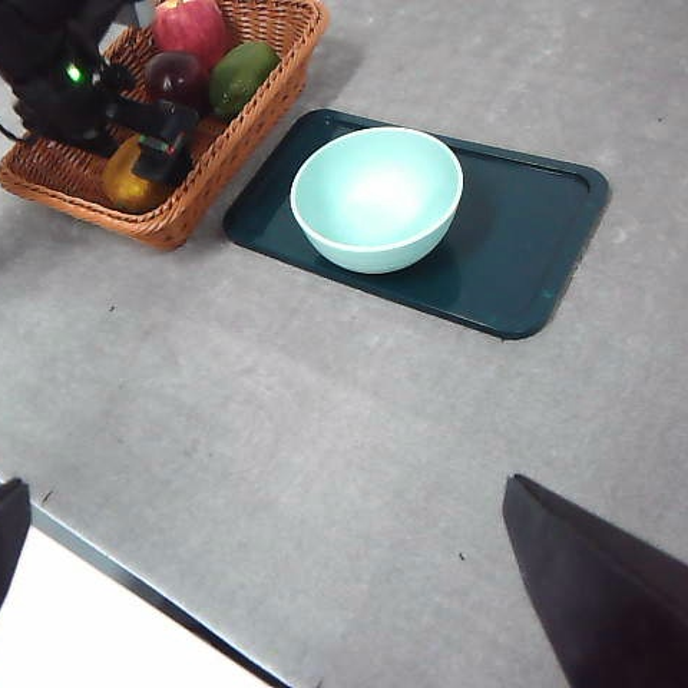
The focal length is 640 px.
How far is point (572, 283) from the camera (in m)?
0.447
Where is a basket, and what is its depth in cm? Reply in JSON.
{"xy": [43, 171], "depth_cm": 57.6}
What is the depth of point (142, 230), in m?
0.484
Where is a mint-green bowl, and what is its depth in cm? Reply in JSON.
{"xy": [374, 197], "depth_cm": 50.8}
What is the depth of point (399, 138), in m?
0.485
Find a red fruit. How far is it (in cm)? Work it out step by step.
Location: (187, 25)
Endpoints: (154, 35), (228, 35)
Apparent size = 228 - 154 = 74 px
True size ~ 6.9 cm
Distance = focal length * true size / apparent size = 640 * 6.9 / 74 = 59.7 cm
